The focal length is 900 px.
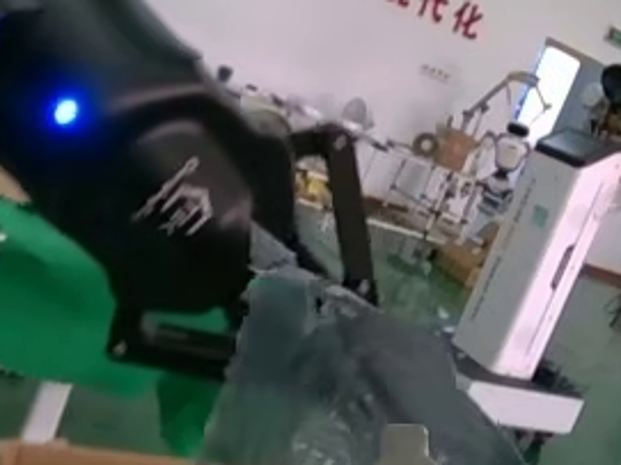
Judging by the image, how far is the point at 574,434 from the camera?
4.059m

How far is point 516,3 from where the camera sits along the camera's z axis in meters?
7.109

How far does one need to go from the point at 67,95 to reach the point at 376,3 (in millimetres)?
6677

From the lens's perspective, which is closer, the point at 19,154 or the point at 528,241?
the point at 19,154

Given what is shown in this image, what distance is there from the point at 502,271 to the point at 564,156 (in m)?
0.499

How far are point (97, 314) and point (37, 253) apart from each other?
0.451 feet

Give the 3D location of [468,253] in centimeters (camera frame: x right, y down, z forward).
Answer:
(111.0, 13.9, 627.6)

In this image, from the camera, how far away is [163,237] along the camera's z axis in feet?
0.990

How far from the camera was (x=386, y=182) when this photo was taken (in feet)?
21.779

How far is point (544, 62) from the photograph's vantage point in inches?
289.67

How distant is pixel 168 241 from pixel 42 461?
0.243 metres

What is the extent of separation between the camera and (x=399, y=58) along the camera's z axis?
688.9cm

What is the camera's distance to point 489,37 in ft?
23.323

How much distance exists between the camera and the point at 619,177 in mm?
3403

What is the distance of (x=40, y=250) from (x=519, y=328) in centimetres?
240.8

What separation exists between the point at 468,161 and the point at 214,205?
628.0cm

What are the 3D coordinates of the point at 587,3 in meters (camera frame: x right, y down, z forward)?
(2.335, -1.931, 7.341)

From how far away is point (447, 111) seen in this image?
7137 mm

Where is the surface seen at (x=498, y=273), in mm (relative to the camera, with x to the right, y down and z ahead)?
(728, 157, 3460)
